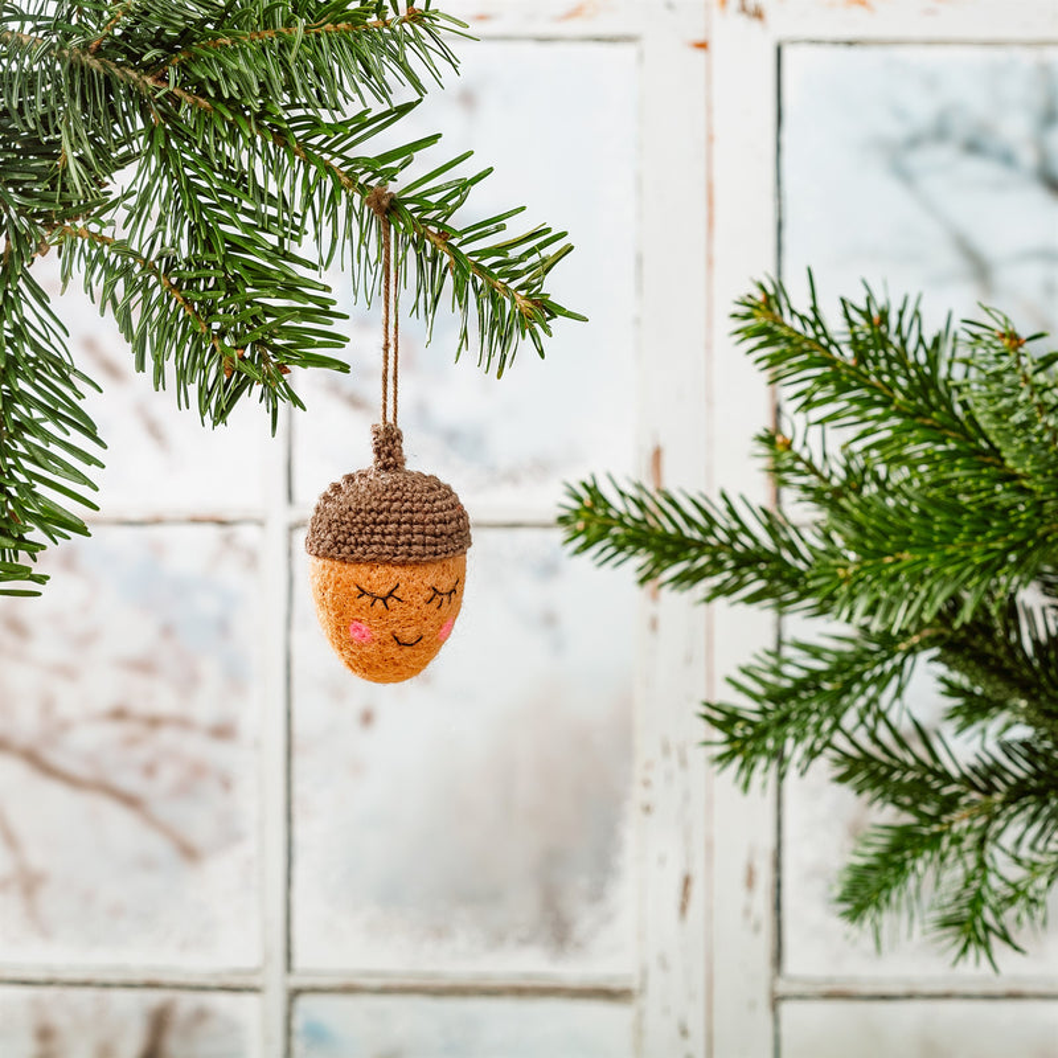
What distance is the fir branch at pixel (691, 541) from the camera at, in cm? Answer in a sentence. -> The distance between the lens and the fir branch at pixel (691, 541) is 59.7 cm.
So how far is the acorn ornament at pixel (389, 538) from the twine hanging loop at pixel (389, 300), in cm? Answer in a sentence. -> Between the acorn ornament at pixel (389, 538) and the twine hanging loop at pixel (389, 300), the distance is 8.5 cm.
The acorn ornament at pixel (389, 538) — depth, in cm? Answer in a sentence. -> From the lens, the acorn ornament at pixel (389, 538) is about 45.9 cm away.
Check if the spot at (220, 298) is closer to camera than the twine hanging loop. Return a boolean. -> true
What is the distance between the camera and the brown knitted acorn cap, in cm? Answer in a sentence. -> As far as I can tell, the brown knitted acorn cap is 46.3 cm from the camera.
